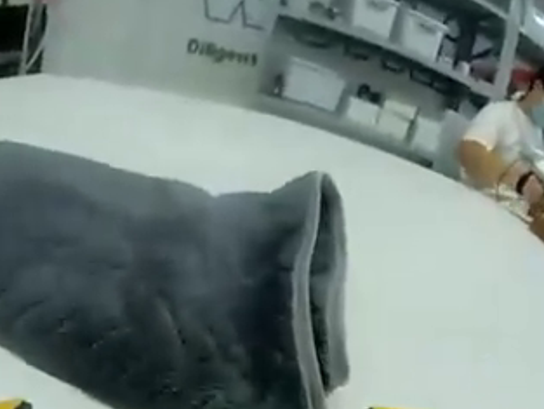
What's the distance to pixel (268,237) from the camera position?
20.9 centimeters
Is it the case that pixel (451,120) is closer to the camera than pixel (209,18)?
yep
Give the 3D distance separating pixel (421,67) and pixel (451,120).
129.0 centimeters
Estimate how far from the lens pixel (421,67) is.
256.8 centimeters
How far off is pixel (494,258) from whoever took this picture?
50.3 centimeters
How much distance separates the camera from pixel (87,317)?
13.7 centimeters
